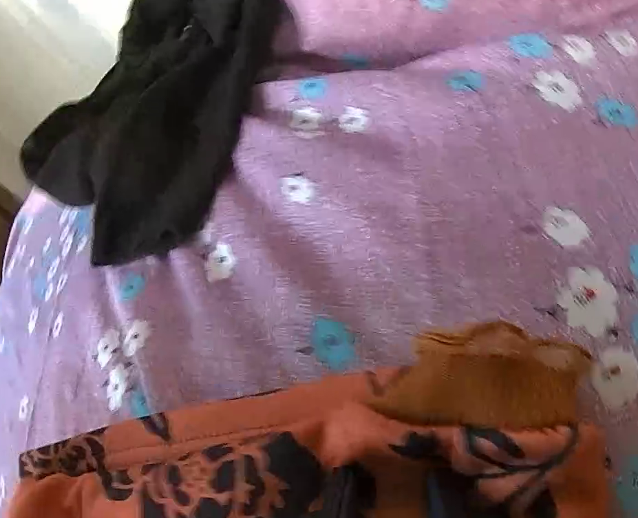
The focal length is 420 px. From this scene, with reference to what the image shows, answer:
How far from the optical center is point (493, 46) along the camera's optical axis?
21.9 cm

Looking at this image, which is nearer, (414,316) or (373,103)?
(414,316)

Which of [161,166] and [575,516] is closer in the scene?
[575,516]

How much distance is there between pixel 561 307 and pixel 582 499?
0.077m

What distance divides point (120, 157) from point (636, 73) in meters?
0.339

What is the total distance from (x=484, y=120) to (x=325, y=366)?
146 millimetres

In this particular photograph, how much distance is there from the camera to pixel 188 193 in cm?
27.0

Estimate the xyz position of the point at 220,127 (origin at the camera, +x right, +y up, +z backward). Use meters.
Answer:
(-0.070, 0.095, -0.285)

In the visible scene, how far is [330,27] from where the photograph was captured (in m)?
0.304

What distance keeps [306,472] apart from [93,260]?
0.264 meters

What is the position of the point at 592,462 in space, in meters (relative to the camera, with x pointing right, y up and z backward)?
(0.064, -0.045, -0.075)

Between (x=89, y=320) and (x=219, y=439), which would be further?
(x=89, y=320)

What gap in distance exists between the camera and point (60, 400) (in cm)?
25.3

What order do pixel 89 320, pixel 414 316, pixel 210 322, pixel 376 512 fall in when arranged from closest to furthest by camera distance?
1. pixel 376 512
2. pixel 414 316
3. pixel 210 322
4. pixel 89 320

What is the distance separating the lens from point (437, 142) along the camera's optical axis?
0.205 metres

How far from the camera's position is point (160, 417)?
154mm

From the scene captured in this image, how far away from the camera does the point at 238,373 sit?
183 millimetres

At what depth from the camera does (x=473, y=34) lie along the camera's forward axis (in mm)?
262

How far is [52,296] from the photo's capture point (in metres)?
0.344

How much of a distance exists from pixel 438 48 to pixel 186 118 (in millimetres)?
188

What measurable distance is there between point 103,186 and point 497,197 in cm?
27.0

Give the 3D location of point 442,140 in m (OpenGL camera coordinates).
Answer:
(0.060, 0.063, -0.204)

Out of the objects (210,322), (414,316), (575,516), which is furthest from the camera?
(210,322)
